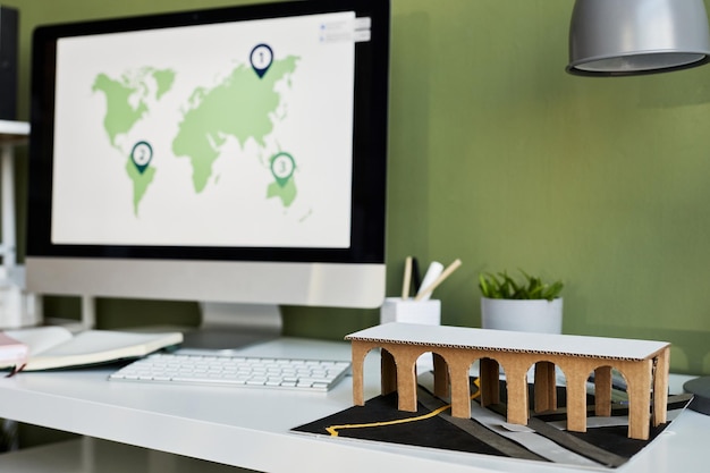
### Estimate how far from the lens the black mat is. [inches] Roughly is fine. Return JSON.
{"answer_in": 46}

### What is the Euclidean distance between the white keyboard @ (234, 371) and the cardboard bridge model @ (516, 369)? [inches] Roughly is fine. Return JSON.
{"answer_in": 16}

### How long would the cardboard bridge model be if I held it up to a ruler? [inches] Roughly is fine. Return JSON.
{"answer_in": 12}

